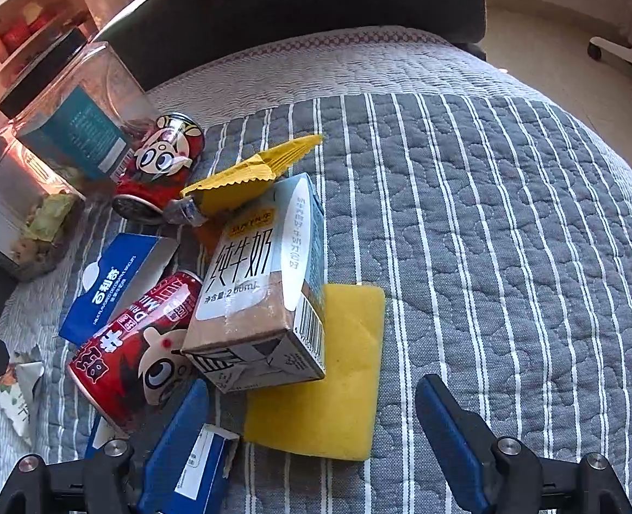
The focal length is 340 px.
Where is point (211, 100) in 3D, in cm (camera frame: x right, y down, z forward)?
(-10.8, -16.6, 31.3)

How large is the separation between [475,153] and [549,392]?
0.565 feet

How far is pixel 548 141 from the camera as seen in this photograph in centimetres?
21.7

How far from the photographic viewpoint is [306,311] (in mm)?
125

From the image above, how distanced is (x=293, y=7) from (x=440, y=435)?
1.381 feet

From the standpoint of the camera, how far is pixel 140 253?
0.202 metres

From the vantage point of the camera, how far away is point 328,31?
336mm

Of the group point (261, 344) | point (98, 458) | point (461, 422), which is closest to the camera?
point (98, 458)

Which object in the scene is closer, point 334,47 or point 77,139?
point 77,139

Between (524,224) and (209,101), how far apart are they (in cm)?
31.0

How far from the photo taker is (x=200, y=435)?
145 millimetres

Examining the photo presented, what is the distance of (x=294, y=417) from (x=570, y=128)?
31.7 centimetres

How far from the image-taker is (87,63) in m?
0.182

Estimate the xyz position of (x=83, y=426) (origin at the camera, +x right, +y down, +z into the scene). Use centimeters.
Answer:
(-17.2, 12.0, 17.9)

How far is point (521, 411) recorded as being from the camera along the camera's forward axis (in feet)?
0.469

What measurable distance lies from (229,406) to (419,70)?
1.046 feet

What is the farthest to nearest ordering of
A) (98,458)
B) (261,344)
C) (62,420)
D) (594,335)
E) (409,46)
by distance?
(409,46)
(62,420)
(594,335)
(261,344)
(98,458)

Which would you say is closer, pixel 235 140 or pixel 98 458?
pixel 98 458

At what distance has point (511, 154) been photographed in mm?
216

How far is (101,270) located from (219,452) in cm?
14.6

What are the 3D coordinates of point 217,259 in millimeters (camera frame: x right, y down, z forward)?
(-47, 1, 154)

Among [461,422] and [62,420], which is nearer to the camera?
[461,422]

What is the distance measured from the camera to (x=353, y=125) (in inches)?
9.80
